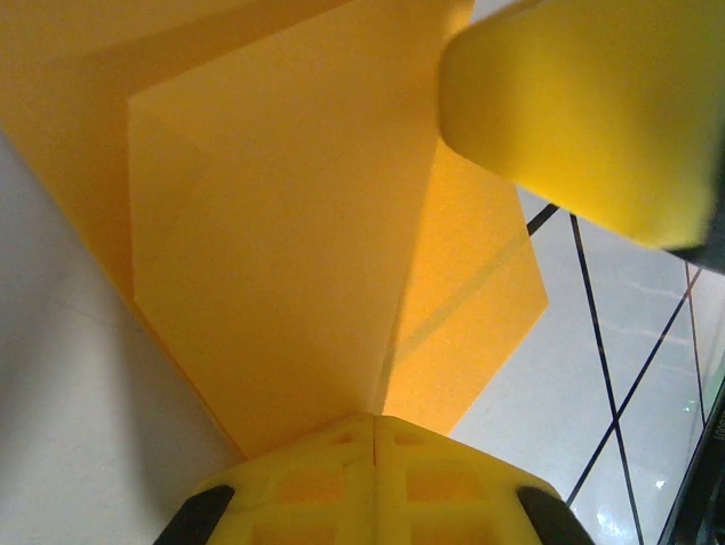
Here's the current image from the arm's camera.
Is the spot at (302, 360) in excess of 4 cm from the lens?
Yes
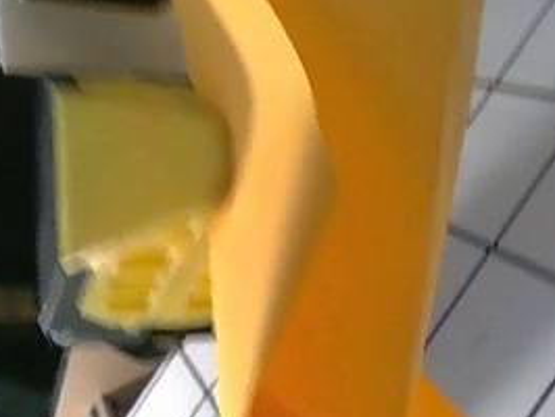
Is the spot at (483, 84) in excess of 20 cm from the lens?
Yes
